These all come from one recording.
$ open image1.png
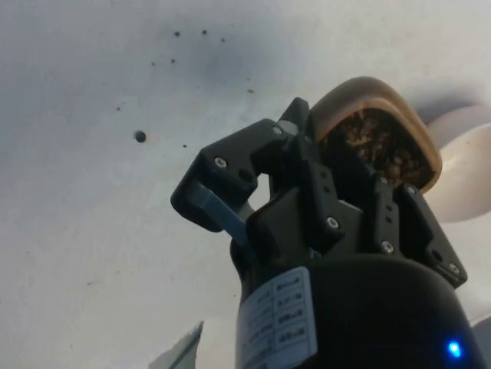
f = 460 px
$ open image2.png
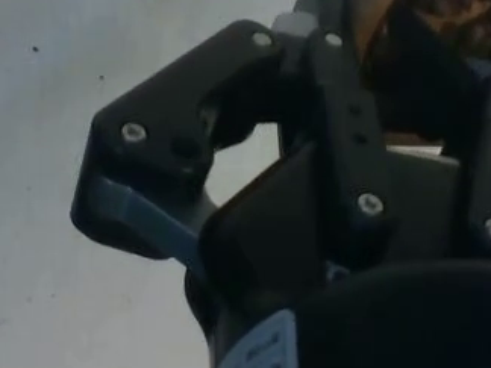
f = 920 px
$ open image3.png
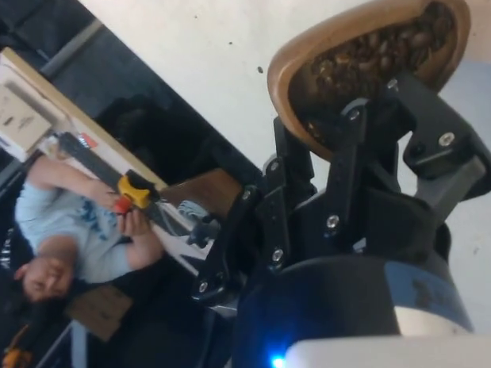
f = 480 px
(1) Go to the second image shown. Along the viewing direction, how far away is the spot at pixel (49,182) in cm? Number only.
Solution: 48.9
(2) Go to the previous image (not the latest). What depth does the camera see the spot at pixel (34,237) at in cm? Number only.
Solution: 51.4
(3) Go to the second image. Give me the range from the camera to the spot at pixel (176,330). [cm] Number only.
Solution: 57.5
